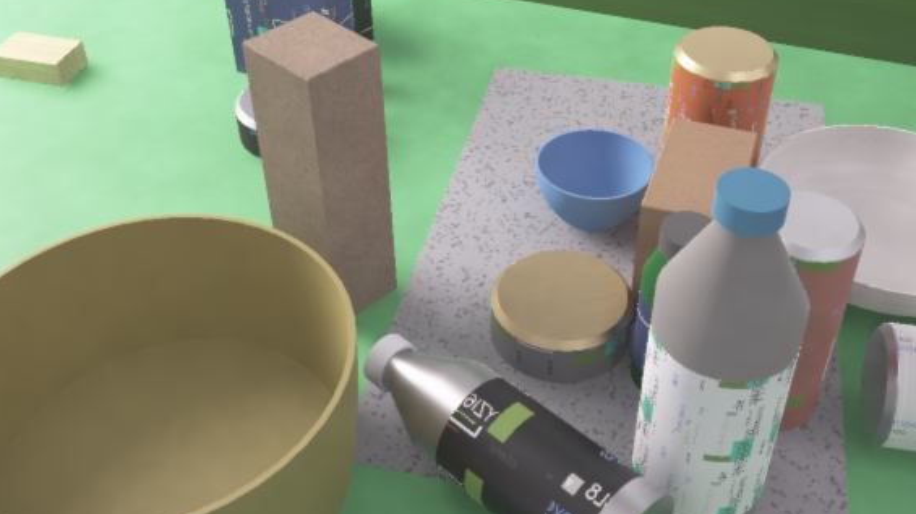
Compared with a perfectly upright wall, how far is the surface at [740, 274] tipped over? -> 28°.
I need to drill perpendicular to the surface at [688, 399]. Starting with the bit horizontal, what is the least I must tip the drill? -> 0°.
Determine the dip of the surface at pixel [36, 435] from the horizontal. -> 0°.
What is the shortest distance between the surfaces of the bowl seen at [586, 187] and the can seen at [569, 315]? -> 4.0 cm.
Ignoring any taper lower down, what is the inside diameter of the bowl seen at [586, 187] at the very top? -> 7.7 cm.
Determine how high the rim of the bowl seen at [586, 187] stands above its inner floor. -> 3.9 cm.
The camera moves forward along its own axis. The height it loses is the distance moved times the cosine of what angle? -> 48°.
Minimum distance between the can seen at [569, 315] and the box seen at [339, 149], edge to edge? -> 6.8 cm.
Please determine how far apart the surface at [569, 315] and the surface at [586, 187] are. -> 16.4 cm.
